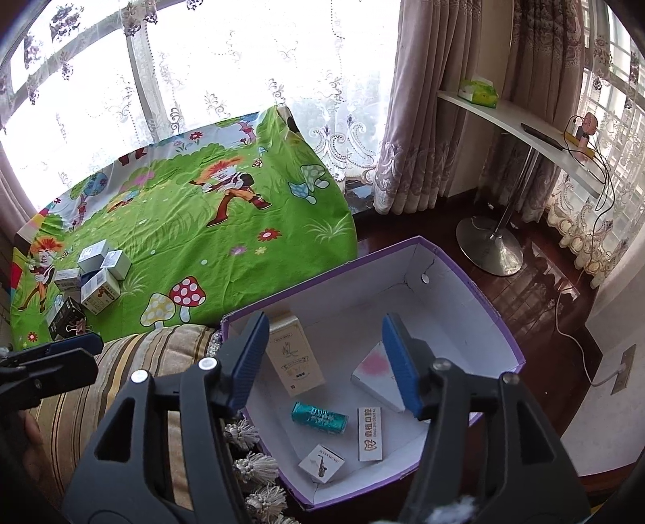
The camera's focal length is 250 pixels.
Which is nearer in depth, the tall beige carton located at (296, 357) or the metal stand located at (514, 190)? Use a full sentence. In the comparison between the tall beige carton located at (296, 357) and the metal stand located at (514, 190), the closer to the camera is the tall beige carton.
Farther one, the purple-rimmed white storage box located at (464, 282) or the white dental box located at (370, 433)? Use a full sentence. Of the purple-rimmed white storage box located at (464, 282) and the white dental box located at (370, 433), the more distant from the viewpoint is the purple-rimmed white storage box.
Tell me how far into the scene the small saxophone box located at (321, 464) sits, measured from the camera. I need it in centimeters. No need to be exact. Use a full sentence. From where the picture was taken, the small saxophone box located at (321, 464) is about 21 cm away.
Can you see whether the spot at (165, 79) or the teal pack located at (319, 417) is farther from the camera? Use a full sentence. Looking at the spot at (165, 79) and the teal pack located at (319, 417), the one further back is the spot at (165, 79).
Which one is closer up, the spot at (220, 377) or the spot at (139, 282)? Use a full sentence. Looking at the spot at (220, 377) and the spot at (139, 282), the camera sits closer to the spot at (220, 377).
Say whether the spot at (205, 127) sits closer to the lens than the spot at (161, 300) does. no
